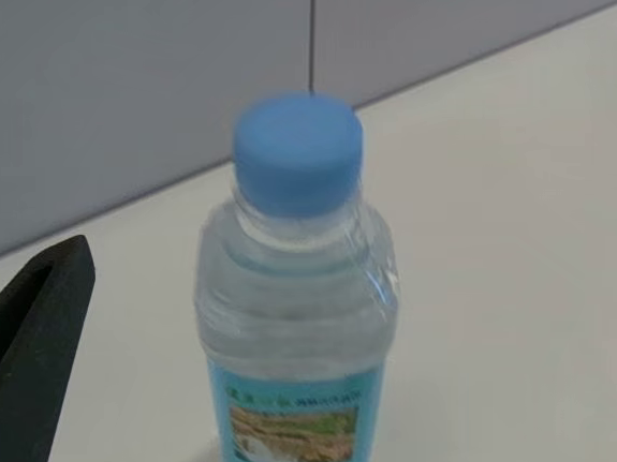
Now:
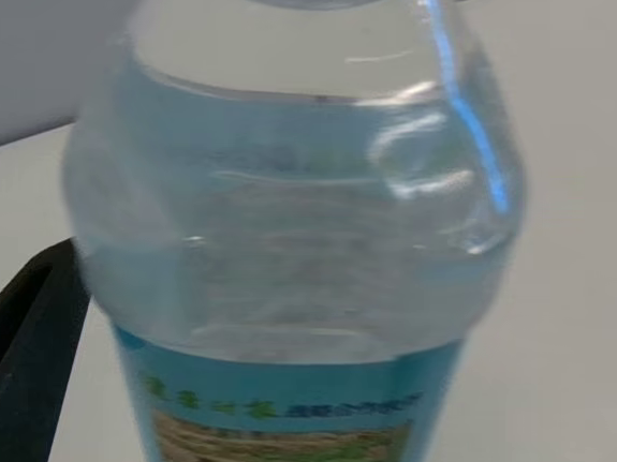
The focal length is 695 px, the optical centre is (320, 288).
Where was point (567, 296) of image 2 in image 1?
[490, 321]
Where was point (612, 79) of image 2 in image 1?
[538, 146]
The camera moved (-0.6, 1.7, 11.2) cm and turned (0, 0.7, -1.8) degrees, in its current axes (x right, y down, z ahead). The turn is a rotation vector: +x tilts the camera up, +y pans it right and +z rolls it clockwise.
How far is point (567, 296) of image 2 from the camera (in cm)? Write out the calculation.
In image 1: (490, 321)
Lens distortion: small
With the camera's turn undone = (490, 321) rotated by (0, -0.7, 1.8) degrees = (480, 326)
Disparity in x = 480 − 567 = -87 px
Pixels from centre = 480 − 320 = 160 px
Depth = (focal length × move right − pixels from centre × move ahead) / disparity = (695 × (-0.6) − 160 × 11.2) / (-87) = (-417 − 1792) / (-87) = -2209 / (-87) = 25.4 cm
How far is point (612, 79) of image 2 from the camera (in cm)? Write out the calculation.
In image 1: (538, 146)
Lens distortion: small
With the camera's turn undone = (538, 146) rotated by (0, -0.7, 1.8) degrees = (533, 153)
Disparity in x = 533 − 612 = -79 px
Pixels from centre = 533 − 320 = 213 px
Depth = (focal length × move right − pixels from centre × move ahead) / disparity = (695 × (-0.6) − 213 × 11.2) / (-79) = (-417 − 2385.6) / (-79) = -2802.6 / (-79) = 35.5 cm
